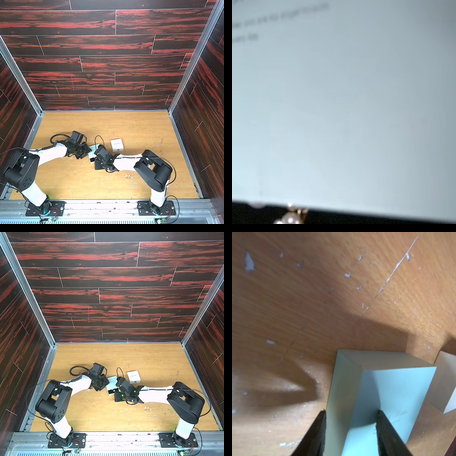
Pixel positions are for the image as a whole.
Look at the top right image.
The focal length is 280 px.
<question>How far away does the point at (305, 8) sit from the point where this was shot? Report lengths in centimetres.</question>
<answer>Approximately 6.8 cm.</answer>
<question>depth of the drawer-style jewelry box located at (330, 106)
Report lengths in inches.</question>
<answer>The drawer-style jewelry box located at (330, 106) sits about 2.5 in away.</answer>
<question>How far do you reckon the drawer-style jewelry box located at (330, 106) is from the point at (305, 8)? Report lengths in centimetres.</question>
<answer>Roughly 2.2 cm.</answer>
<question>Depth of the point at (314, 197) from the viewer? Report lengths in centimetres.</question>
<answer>It's 6.2 cm away.</answer>
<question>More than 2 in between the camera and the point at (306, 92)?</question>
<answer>Yes</answer>
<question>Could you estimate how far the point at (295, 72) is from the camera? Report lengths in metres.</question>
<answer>0.067 m or so.</answer>
